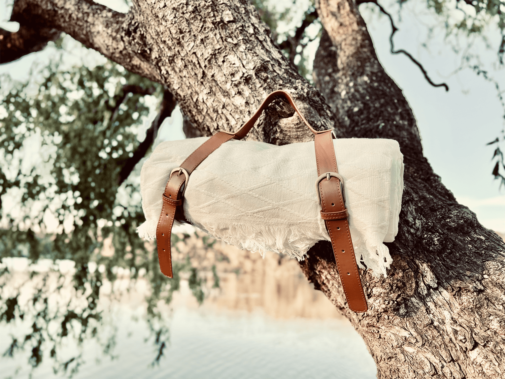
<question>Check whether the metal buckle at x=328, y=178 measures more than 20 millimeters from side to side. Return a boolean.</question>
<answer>True</answer>
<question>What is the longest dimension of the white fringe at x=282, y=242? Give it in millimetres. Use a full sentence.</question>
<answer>The longest side of the white fringe at x=282, y=242 is approximately 401 millimeters.</answer>
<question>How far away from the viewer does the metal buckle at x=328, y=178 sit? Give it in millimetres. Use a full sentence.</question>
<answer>By my estimate, the metal buckle at x=328, y=178 is 686 millimeters from the camera.</answer>
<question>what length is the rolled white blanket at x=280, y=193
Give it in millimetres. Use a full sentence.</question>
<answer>Tip to tip, the rolled white blanket at x=280, y=193 measures about 396 millimeters.</answer>
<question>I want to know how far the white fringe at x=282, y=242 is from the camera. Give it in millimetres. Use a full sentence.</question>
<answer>Measured from the camera, the white fringe at x=282, y=242 is 734 millimeters away.</answer>
